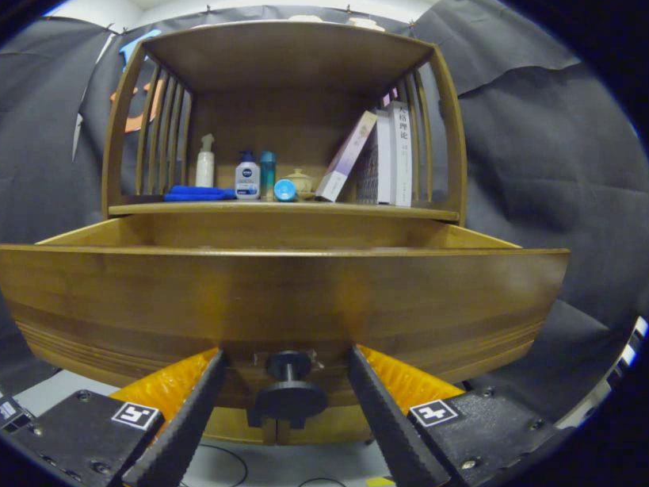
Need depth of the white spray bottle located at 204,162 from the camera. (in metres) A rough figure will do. 0.55 m
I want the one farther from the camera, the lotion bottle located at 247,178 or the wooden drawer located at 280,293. The lotion bottle
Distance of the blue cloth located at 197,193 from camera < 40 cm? Nope
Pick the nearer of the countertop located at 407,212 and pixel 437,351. Pixel 437,351
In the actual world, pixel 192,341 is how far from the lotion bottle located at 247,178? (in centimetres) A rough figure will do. 53 cm
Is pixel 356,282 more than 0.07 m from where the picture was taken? Yep
